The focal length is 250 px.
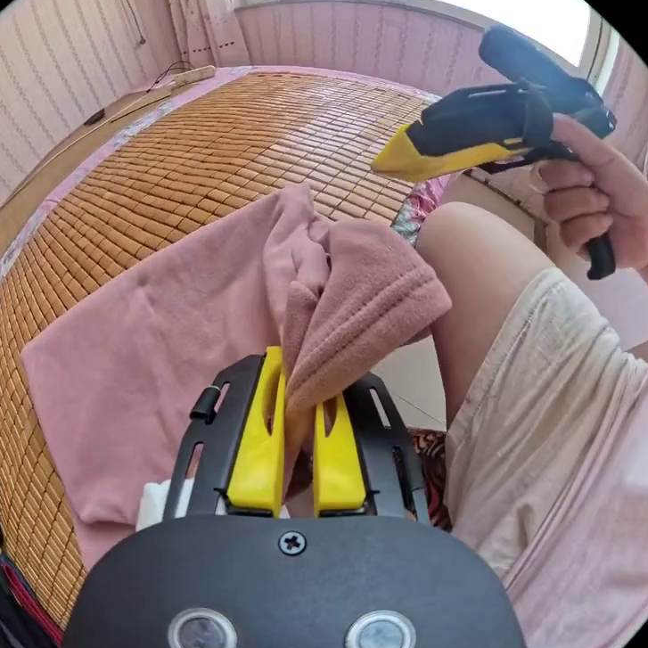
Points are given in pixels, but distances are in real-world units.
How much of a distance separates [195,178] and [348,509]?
0.511 meters

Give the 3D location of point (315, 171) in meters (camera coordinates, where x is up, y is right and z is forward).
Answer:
(0.255, -0.011, 0.381)

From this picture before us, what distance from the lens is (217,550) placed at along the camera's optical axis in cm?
3.7

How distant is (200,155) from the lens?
42.1 cm

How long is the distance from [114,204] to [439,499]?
72.3cm

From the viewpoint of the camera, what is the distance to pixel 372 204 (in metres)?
0.351

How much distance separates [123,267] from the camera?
29.6 centimetres

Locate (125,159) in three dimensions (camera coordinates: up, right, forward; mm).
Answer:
(462, -519, 464)

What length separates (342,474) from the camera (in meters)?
0.064

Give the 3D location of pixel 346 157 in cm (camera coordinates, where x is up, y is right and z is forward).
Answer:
(30.3, 4.5, 40.5)

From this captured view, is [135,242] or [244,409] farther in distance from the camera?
[135,242]

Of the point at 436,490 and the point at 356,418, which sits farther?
the point at 436,490

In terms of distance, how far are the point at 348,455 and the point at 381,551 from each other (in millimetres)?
31

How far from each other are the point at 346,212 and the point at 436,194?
19.6 cm

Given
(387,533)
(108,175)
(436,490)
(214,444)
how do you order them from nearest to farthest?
1. (387,533)
2. (214,444)
3. (436,490)
4. (108,175)

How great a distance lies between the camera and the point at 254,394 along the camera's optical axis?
0.291 feet

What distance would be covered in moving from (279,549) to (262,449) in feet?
0.106

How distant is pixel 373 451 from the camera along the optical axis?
2.78 inches

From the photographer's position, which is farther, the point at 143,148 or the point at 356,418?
the point at 143,148

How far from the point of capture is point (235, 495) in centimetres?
5.5

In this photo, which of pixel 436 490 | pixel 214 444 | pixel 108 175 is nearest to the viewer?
pixel 214 444

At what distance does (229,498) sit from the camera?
0.179ft

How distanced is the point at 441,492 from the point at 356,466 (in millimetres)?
231
